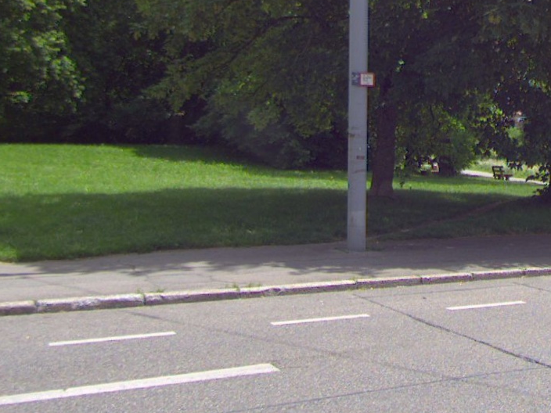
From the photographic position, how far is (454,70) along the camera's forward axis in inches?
514

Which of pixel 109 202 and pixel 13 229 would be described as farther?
pixel 109 202

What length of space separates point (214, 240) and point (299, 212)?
3.28 m

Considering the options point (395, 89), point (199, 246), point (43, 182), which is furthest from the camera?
point (43, 182)

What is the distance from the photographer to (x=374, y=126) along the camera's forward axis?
19.1 m

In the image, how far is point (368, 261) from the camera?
418 inches

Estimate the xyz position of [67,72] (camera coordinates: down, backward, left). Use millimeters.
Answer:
(-5985, -37427, 9347)

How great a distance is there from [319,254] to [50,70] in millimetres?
28530

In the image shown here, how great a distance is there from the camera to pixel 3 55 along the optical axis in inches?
1398

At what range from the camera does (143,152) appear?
110 feet

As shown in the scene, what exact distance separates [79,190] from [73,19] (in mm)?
25583

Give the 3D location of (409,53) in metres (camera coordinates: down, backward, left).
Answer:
(-2.74, -14.07, -2.50)

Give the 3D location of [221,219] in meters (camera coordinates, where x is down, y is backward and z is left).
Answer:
(0.22, -14.27, 0.91)

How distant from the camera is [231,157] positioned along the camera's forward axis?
111 ft

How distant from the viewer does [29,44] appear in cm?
3595

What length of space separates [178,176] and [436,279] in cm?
1537

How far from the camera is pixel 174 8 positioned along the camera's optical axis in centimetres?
1644

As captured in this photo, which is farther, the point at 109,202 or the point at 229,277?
the point at 109,202

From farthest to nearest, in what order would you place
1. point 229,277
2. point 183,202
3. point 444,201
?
point 444,201 > point 183,202 > point 229,277

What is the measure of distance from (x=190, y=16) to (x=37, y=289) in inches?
310

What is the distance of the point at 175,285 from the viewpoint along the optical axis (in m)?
9.11

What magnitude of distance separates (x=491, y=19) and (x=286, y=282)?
5465 millimetres

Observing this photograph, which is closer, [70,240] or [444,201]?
[70,240]
